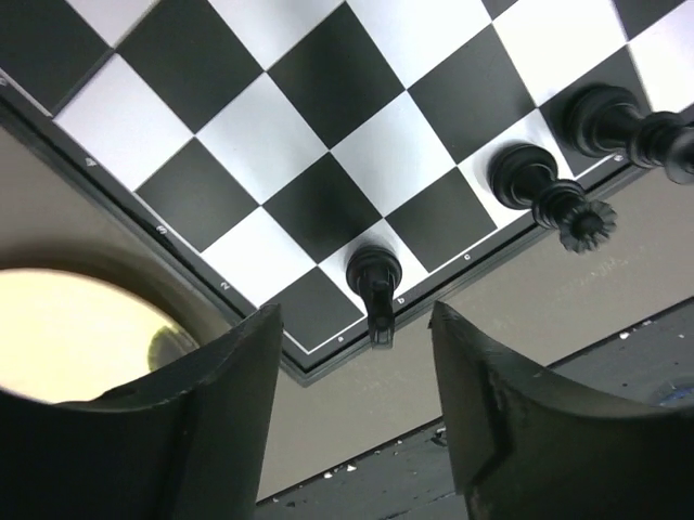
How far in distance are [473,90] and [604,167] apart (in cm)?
6.5

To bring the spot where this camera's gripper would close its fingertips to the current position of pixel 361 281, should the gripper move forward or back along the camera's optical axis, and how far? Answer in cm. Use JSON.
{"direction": "forward", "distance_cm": 2.4}

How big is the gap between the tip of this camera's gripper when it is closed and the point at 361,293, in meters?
0.02

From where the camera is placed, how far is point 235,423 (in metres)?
0.09

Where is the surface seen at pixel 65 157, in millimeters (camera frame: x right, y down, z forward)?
(-108, -39, 158)

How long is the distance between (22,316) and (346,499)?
22.9 centimetres

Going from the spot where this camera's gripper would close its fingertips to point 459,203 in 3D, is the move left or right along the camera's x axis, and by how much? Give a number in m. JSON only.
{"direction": "right", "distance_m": 0.043}

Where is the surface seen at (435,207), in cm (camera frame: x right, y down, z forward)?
(3.4, -2.2, 17.4)

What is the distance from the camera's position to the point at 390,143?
6.34 inches

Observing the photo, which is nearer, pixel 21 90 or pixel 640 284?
pixel 21 90

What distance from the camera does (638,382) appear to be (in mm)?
252

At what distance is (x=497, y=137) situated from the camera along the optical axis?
0.530 ft

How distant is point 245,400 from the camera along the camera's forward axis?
102mm

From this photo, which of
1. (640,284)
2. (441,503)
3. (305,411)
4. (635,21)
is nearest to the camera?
(635,21)

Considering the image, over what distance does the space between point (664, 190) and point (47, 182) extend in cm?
28.0

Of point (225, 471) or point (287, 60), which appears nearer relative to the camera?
point (225, 471)

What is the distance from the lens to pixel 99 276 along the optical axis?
205mm

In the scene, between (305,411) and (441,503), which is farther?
(441,503)

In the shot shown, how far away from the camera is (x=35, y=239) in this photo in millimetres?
195

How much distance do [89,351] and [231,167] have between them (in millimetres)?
138

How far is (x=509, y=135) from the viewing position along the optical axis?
0.16 metres

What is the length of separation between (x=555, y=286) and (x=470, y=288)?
0.04 meters

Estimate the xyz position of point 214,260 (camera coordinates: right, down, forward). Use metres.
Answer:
(-0.059, 0.000, 0.182)

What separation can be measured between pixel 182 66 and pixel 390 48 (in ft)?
0.24

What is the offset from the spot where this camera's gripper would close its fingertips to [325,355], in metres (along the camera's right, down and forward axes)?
(-0.014, 0.028, 0.061)

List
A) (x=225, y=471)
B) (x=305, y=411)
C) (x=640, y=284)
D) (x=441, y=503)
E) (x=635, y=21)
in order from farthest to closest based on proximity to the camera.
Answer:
(x=441, y=503) → (x=305, y=411) → (x=640, y=284) → (x=635, y=21) → (x=225, y=471)

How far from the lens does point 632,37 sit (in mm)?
147
